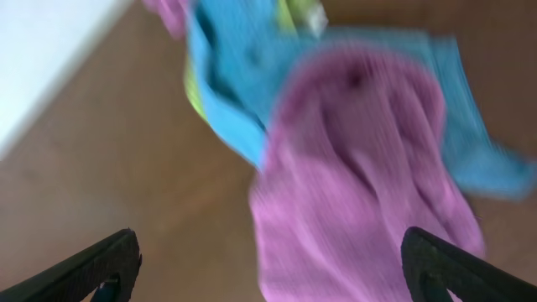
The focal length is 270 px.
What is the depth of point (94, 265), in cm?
7.2
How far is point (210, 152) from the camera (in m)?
0.29
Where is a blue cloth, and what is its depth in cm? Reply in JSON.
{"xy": [245, 54], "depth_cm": 22.9}
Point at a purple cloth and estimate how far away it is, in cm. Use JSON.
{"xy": [355, 184], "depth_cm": 17.1}
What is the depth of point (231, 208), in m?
0.27
